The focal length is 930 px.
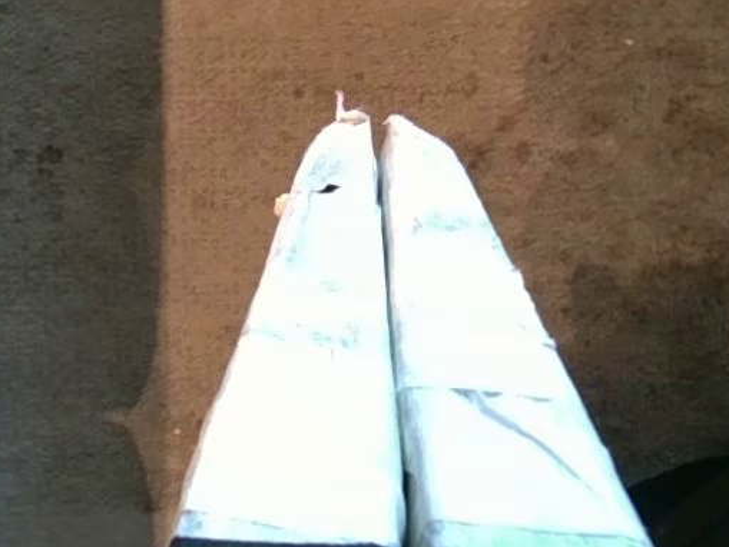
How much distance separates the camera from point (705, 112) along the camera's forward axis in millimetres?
576

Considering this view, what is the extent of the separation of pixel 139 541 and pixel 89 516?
0.037m

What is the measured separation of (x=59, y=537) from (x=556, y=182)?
0.397 metres

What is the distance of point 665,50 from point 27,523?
50.6 cm

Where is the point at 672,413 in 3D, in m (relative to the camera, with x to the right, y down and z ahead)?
(0.194, 0.088, 0.618)

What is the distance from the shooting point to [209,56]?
0.553 m

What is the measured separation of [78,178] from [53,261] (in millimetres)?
56

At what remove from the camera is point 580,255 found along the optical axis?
0.593 m

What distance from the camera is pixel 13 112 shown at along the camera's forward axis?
0.555m

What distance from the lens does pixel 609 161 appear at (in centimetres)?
58.0

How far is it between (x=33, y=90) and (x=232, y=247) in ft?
0.515

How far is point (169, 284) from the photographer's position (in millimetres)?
583

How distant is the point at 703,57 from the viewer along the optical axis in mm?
569

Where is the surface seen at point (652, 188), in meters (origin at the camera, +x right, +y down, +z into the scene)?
(0.176, -0.053, 0.586)

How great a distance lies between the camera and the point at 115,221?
0.573 meters

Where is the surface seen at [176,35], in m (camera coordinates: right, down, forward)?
(-0.115, -0.145, 0.549)

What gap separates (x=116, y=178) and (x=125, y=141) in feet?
0.079

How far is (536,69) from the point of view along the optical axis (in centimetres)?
56.5
